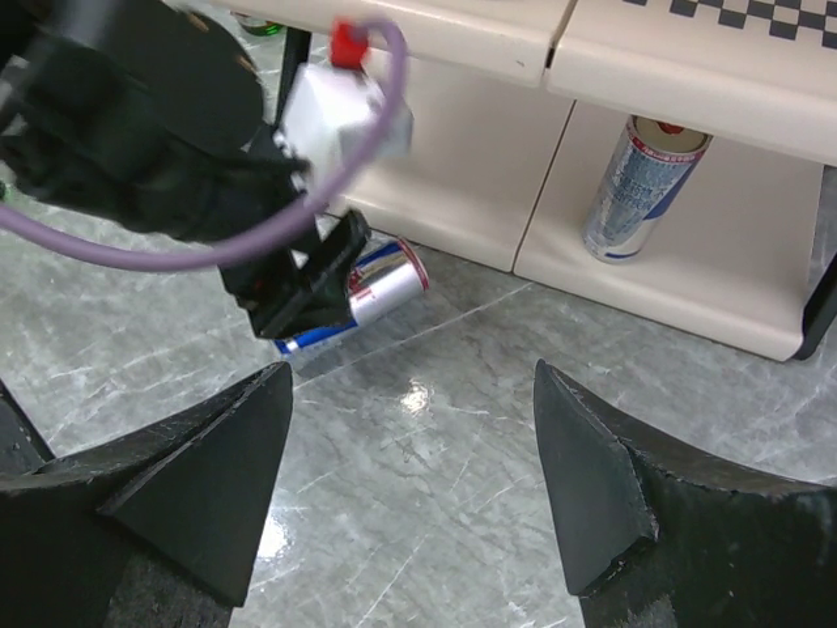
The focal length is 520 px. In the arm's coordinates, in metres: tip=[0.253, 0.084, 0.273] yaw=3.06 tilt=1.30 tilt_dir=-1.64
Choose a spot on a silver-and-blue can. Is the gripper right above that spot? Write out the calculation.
Silver-and-blue can: at (655, 157)
Going straight down, the gripper lands at: (440, 481)
Offset right in the picture ≈ 0.140 m
Offset up in the picture ≈ 0.175 m
Picture right, in the arm's axes = (cos(yaw), sin(yaw)) = (cos(3.06), sin(3.06)) = (-0.997, 0.082)
Picture up, in the arm's axes = (-sin(yaw), cos(yaw)) = (-0.082, -0.997)
Move = offset right × picture right + offset up × picture up = 0.140 × (-0.997, 0.082) + 0.175 × (-0.082, -0.997) = (-0.154, -0.163) m
Goal = tip + move = (0.253, 0.084) + (-0.154, -0.163) = (0.099, -0.079) m
Distance to move = √((-0.154)² + (-0.163)²) = 0.224 m
Lined up (within 0.02 m)? 0.224 ≥ 0.02, so no
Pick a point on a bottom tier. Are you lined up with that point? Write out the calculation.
Bottom tier: at (719, 274)
Going straight down, the gripper lands at: (440, 481)
Offset right in the picture ≈ 0.232 m
Offset up in the picture ≈ 0.158 m
Picture right, in the arm's axes = (cos(yaw), sin(yaw)) = (cos(3.06), sin(3.06)) = (-0.997, 0.082)
Picture up, in the arm's axes = (-sin(yaw), cos(yaw)) = (-0.082, -0.997)
Move = offset right × picture right + offset up × picture up = 0.232 × (-0.997, 0.082) + 0.158 × (-0.082, -0.997) = (-0.244, -0.139) m
Goal = tip + move = (0.253, 0.084) + (-0.244, -0.139) = (0.009, -0.055) m
Distance to move = √((-0.244)² + (-0.139)²) = 0.281 m
Lined up (within 0.02 m)? 0.281 ≥ 0.02, so no
